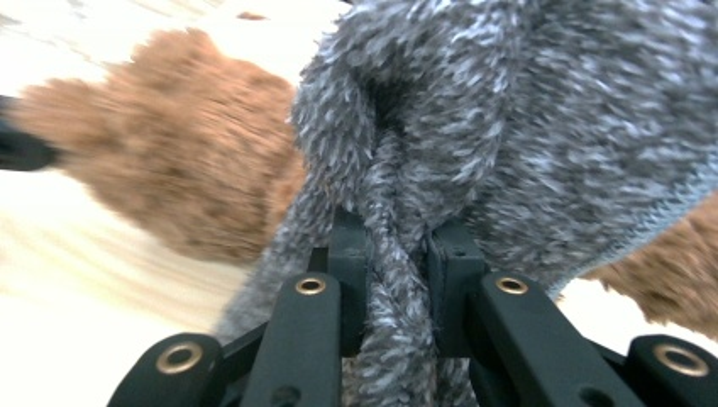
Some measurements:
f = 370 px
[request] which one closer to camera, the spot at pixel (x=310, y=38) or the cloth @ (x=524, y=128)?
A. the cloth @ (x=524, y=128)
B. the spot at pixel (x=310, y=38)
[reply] A. the cloth @ (x=524, y=128)
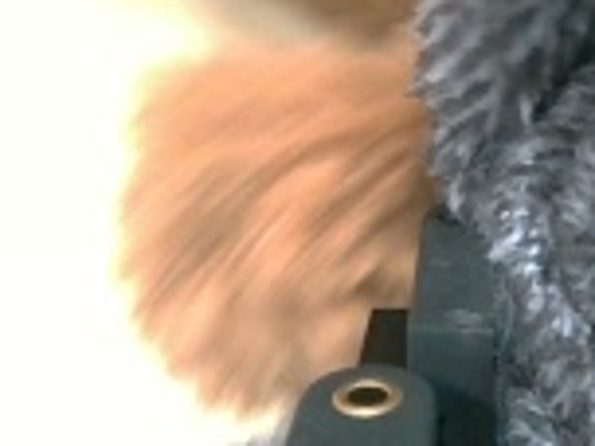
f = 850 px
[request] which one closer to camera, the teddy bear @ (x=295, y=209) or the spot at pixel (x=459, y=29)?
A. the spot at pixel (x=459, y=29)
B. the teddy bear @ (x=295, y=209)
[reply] A. the spot at pixel (x=459, y=29)
